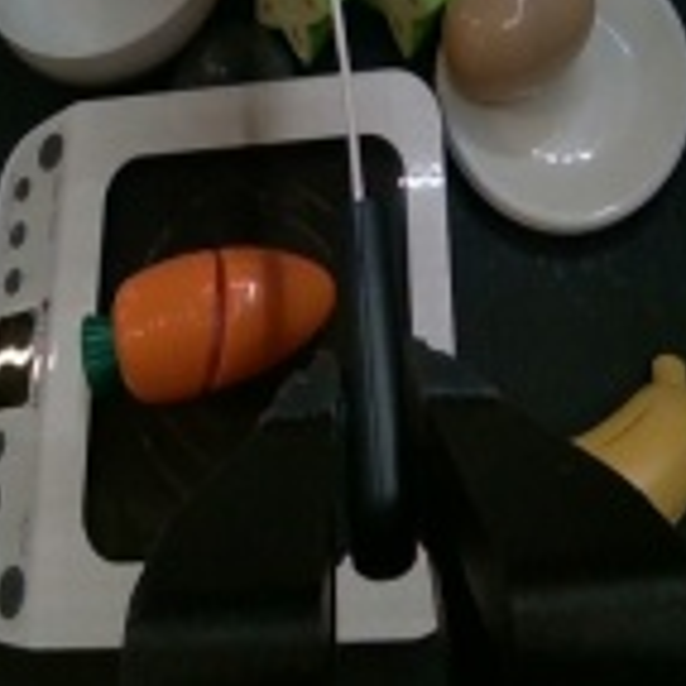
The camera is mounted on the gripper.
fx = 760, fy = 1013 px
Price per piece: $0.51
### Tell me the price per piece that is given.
The price per piece is $0.51.

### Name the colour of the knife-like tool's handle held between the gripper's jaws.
The handle is black.

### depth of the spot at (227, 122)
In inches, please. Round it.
12 inches

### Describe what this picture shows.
A black gripper holds a black-handled tool with a thin blade over a white-framed dark panel with a toy carrot on it, with an egg-shaped object on a white dish and other toy-like food nearby.

